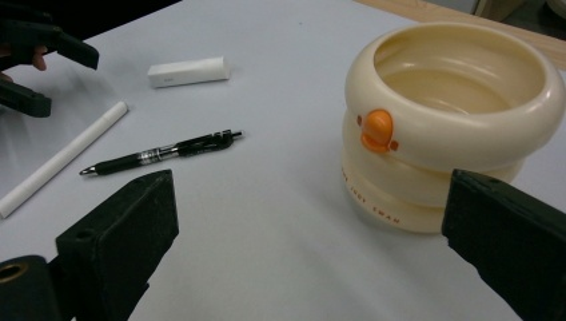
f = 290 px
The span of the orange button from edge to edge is 1.4 centimeters.
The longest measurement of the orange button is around 2.1 centimeters.
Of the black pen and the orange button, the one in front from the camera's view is the orange button.
